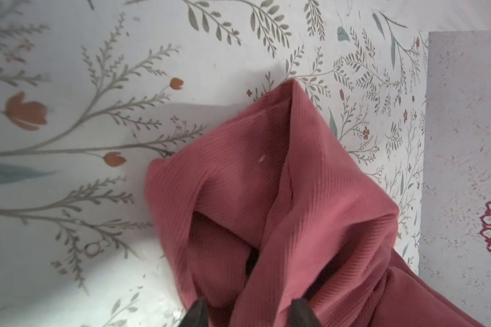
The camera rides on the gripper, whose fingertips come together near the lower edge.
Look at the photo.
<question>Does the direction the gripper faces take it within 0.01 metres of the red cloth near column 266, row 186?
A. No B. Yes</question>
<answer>A</answer>
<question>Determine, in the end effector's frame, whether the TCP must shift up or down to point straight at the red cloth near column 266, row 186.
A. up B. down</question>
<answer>A</answer>
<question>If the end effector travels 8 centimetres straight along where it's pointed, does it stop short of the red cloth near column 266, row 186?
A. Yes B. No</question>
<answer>B</answer>
